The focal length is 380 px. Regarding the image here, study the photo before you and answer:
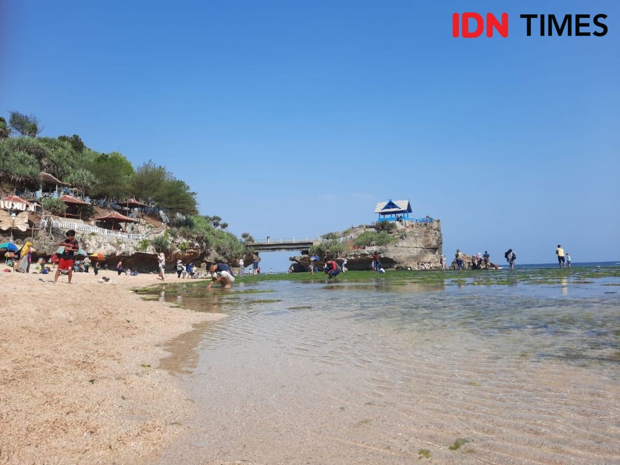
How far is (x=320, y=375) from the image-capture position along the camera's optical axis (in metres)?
4.84

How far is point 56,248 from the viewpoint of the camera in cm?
3136

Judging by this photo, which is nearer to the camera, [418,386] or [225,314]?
[418,386]

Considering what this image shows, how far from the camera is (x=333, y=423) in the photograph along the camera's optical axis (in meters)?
3.34

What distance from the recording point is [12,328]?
19.6 feet

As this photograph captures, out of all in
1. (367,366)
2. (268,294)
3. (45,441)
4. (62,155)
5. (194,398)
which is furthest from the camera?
(62,155)

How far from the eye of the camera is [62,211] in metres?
38.2

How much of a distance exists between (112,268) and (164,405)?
1558 inches

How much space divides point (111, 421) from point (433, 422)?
9.18ft

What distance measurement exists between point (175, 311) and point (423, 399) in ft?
28.7

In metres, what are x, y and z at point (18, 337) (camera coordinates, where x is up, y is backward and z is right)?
(-1.56, -5.61, -4.32)

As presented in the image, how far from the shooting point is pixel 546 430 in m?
3.04

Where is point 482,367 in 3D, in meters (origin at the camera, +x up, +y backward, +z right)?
(-1.75, -4.88, 2.22)

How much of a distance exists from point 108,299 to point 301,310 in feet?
20.1

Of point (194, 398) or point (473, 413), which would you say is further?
point (194, 398)

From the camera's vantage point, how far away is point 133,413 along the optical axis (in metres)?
3.57

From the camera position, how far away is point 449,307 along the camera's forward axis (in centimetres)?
1108

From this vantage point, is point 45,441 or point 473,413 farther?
point 473,413

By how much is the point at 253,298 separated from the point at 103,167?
141 feet

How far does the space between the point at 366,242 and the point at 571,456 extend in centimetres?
5448

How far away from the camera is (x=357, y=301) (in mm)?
13570

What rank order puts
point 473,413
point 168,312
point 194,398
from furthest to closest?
point 168,312, point 194,398, point 473,413

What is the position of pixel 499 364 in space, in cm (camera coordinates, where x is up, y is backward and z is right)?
(-175, -500, 250)
